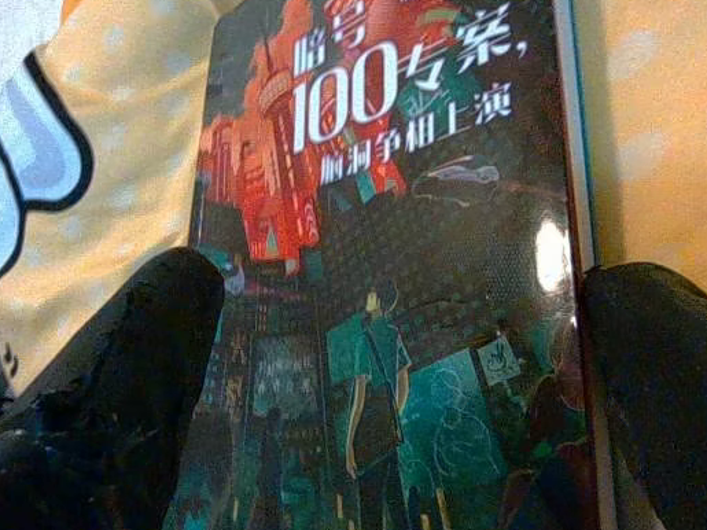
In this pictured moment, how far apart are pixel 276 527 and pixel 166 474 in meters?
0.080

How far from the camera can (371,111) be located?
0.146m

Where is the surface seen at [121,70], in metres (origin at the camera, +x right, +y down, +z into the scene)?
(-0.096, -0.080, 0.229)

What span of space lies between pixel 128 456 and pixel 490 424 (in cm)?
6.4

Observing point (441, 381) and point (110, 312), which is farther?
point (441, 381)

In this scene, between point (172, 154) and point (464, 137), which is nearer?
point (464, 137)

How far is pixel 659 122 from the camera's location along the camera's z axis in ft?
0.336

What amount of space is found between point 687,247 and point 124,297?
0.310ft

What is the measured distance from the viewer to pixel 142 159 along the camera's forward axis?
22.3 centimetres

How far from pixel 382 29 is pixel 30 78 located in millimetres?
178

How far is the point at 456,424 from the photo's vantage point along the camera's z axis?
0.109 m

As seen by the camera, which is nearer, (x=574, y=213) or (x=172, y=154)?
(x=574, y=213)

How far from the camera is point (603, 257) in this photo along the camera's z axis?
0.108 m

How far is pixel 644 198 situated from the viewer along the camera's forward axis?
0.340 ft

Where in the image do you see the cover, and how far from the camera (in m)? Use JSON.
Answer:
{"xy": [394, 228], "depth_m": 0.133}

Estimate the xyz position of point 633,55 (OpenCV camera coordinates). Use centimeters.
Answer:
(5.6, -4.2, 10.8)

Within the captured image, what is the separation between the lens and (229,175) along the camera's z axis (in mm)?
191

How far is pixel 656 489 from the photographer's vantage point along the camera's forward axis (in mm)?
80
